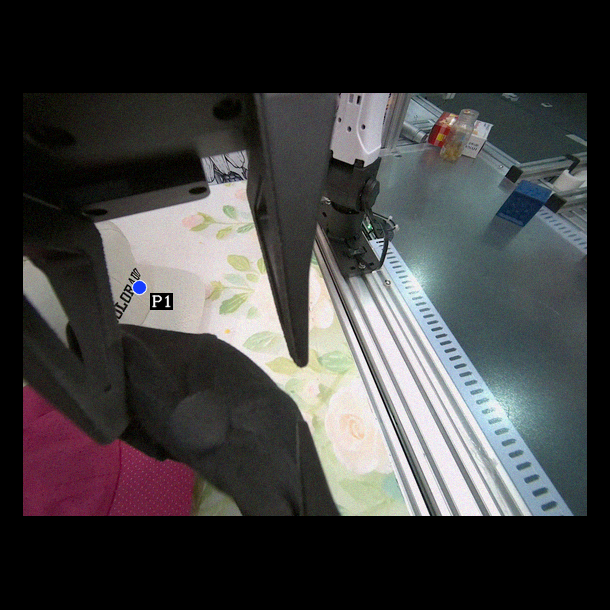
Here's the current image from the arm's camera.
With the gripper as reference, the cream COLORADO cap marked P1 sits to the left.
